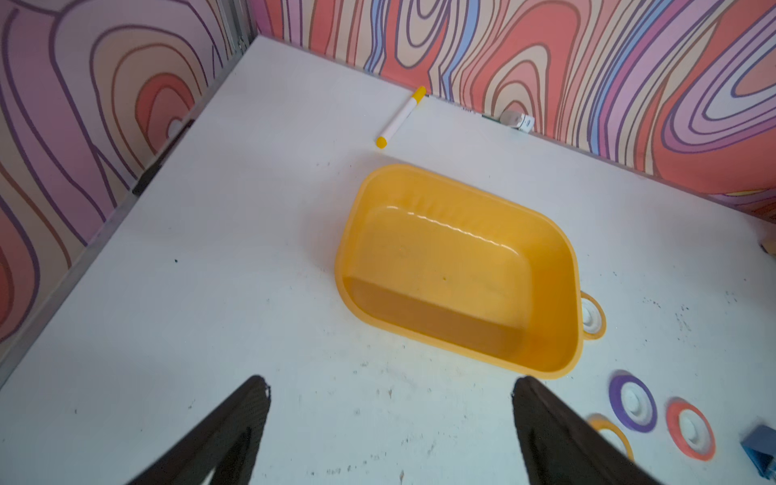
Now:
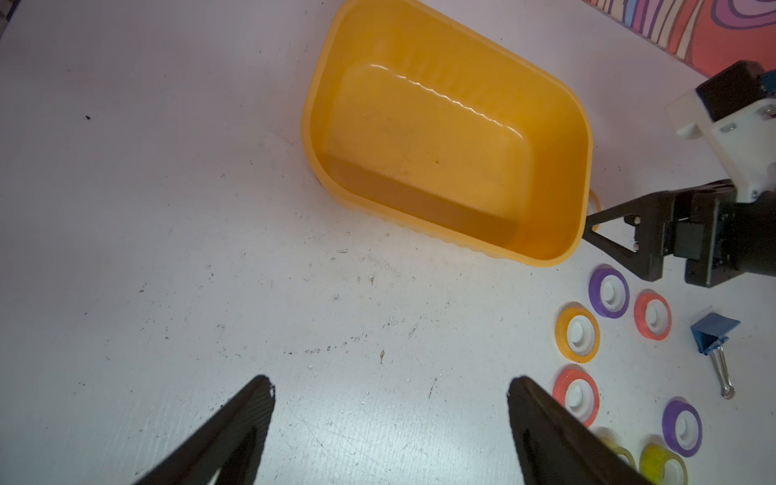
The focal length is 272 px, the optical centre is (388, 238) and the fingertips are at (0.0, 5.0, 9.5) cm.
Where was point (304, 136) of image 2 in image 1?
[335, 264]
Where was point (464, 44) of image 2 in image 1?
[457, 192]
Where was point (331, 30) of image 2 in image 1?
[358, 195]
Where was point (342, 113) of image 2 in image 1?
[364, 244]
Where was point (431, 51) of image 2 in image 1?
[432, 196]
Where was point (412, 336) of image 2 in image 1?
[430, 454]
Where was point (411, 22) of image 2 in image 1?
[416, 180]
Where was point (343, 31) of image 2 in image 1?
[367, 192]
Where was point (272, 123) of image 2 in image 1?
[309, 255]
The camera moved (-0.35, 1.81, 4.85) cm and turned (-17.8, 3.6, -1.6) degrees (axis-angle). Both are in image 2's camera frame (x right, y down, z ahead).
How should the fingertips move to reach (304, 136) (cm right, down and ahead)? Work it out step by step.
Same point in image 1: (335, 264)
Lens distortion: small, but non-square pixels can throw off triangulation
Depth by eye ≈ 18.2 cm
Right of the camera ≈ -5.6 cm
Down from the camera ≈ -6.4 cm
From the fingertips = (right, down, depth) - fingertips = (-5.6, -6.4, 18.2) - (0.0, 5.0, 9.5) = (-5.6, -11.4, 8.7) cm
Between the fingers? no
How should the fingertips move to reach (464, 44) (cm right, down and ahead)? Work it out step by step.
Same point in image 1: (457, 192)
Lens distortion: small, but non-square pixels can throw off triangulation
Depth by eye ≈ 24.3 cm
Right of the camera ≈ 6.8 cm
Down from the camera ≈ -16.3 cm
From the fingertips = (right, down, depth) - fingertips = (6.8, -16.3, 24.3) - (0.0, 5.0, 9.5) = (6.8, -21.3, 14.8) cm
Between the fingers? no
